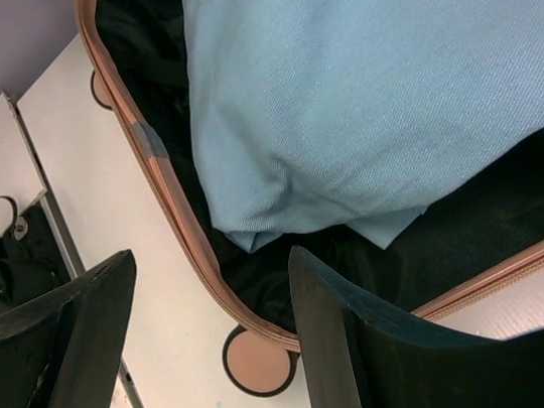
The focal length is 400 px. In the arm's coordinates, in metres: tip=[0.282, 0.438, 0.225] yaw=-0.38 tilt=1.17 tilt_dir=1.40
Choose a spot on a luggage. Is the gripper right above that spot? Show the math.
Luggage: pixel (128, 0)
Where the gripper would land: (329, 281)
Offset right in the image ≈ -0.147 m
Offset up in the image ≈ 0.259 m
Image right, in the arm's axes = (cos(yaw), sin(yaw)) = (cos(-0.38), sin(-0.38)) = (0.929, -0.371)
Image up, in the arm's axes = (-sin(yaw), cos(yaw)) = (0.371, 0.929)
Move = offset right × image right + offset up × image up = -0.147 × (0.929, -0.371) + 0.259 × (0.371, 0.929) = (-0.040, 0.295) m
Target = tip + move = (0.282, 0.438) + (-0.040, 0.295) = (0.242, 0.733) m
Length of the move = √((-0.040)² + 0.295²) = 0.298 m
Lined up (within 0.02 m)? 0.298 ≥ 0.02, so no
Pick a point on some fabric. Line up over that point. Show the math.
Fabric: pixel (359, 86)
Where the gripper would land: (329, 281)
Offset right in the image ≈ 0.051 m
Offset up in the image ≈ 0.093 m
Image right, in the arm's axes = (cos(yaw), sin(yaw)) = (cos(-0.38), sin(-0.38)) = (0.929, -0.371)
Image up, in the arm's axes = (-sin(yaw), cos(yaw)) = (0.371, 0.929)
Move = offset right × image right + offset up × image up = 0.051 × (0.929, -0.371) + 0.093 × (0.371, 0.929) = (0.082, 0.067) m
Target = tip + move = (0.282, 0.438) + (0.082, 0.067) = (0.364, 0.505) m
Length of the move = √(0.082² + 0.067²) = 0.106 m
Lined up before moving (within 0.02 m)? 0.106 ≥ 0.02, so no
